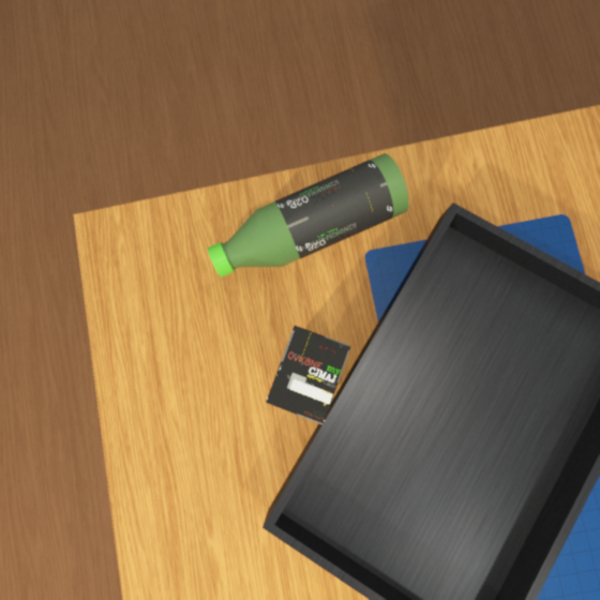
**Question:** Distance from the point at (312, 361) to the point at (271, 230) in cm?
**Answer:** 12.6 cm

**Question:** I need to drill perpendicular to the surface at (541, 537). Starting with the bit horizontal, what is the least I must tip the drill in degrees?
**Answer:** 0 degrees

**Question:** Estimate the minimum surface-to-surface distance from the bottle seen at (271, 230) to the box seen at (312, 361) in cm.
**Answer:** 6.1 cm

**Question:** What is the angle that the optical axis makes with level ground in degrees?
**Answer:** 82 degrees

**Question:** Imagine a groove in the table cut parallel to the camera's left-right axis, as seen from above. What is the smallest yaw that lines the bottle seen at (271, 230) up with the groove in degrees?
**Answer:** 24 degrees

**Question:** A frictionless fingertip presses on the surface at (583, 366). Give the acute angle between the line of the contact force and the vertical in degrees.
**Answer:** 0 degrees

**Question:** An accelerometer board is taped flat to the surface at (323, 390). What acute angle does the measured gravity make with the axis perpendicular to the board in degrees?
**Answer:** 0 degrees

